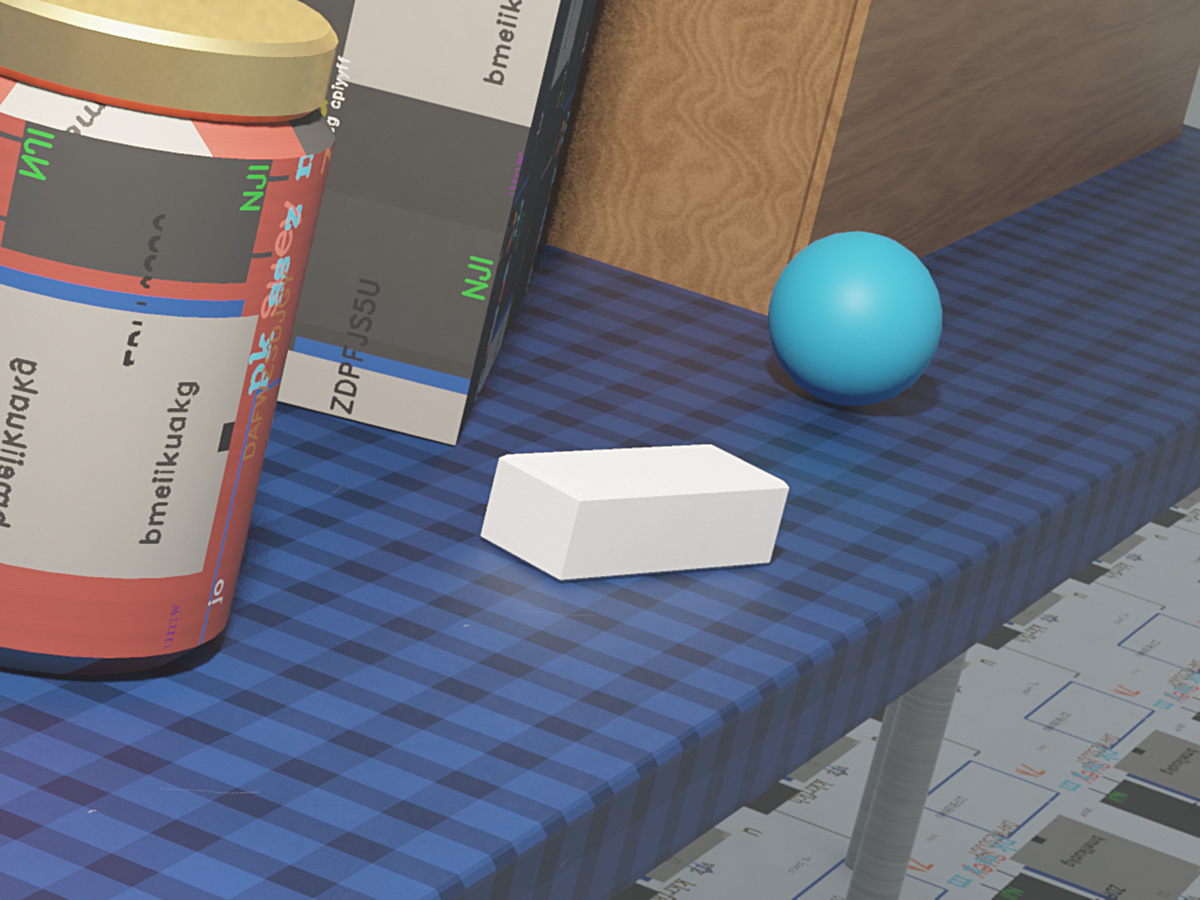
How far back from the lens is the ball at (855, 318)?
roughly 104.3cm
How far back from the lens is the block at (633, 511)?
roughly 87.4cm
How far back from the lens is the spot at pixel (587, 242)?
roughly 116.4cm
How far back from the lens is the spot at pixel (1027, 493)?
roughly 102.9cm
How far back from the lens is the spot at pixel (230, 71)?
roughly 71.4cm
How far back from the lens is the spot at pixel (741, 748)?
roughly 82.8cm
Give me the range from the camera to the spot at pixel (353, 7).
roughly 92.1cm
